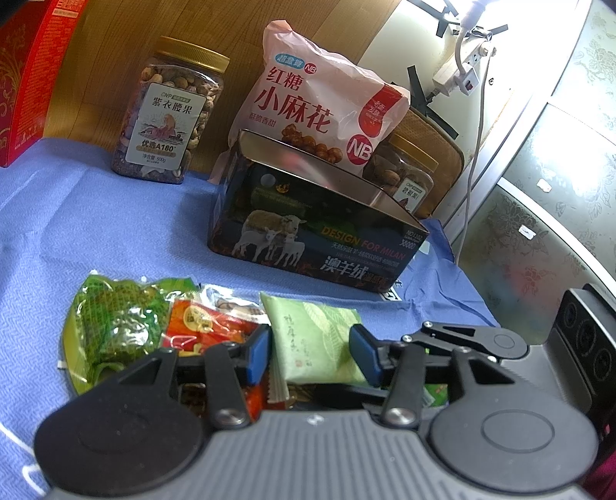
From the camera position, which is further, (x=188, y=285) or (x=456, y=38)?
(x=456, y=38)

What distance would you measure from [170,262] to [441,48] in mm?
549

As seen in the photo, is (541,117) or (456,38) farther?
(541,117)

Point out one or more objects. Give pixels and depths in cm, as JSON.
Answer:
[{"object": "blue cloth", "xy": [96, 231], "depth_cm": 16.2}, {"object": "red packet", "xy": [208, 327], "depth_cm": 14.7}, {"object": "dark tin box", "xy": [308, 239], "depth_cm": 24.5}, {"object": "pink bag", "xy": [320, 108], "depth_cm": 31.6}, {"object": "light green packet", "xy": [314, 335], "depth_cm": 14.8}, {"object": "darker green netted packet", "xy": [116, 327], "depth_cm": 11.2}]

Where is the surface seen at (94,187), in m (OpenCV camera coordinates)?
(-0.198, -0.070, 0.194)

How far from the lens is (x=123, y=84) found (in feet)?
0.802

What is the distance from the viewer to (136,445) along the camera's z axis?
4.4cm

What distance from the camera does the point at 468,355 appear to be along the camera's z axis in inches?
3.35

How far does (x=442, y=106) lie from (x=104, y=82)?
0.573m

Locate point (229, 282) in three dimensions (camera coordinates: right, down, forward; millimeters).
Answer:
(-64, 13, 208)

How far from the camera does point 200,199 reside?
289 mm

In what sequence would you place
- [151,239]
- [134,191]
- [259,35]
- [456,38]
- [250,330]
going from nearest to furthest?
[250,330] → [151,239] → [134,191] → [259,35] → [456,38]

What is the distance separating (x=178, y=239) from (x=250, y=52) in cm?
26.8

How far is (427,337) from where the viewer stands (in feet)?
0.625

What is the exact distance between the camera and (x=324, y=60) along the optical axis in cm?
28.7

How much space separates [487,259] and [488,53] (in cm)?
44.4

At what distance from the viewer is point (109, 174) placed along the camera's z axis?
228mm

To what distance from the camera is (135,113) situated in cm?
21.4
